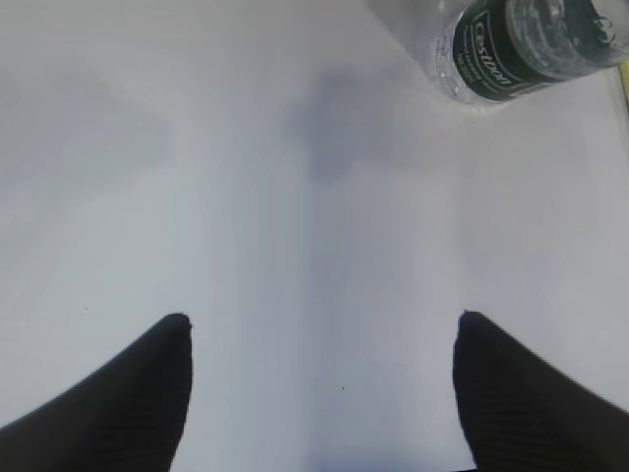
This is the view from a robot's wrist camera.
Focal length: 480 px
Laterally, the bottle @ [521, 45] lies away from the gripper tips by nine centimetres to the right.
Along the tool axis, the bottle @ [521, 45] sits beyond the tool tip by thirteen centimetres.
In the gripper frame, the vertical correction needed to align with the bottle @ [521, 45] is seven centimetres up.
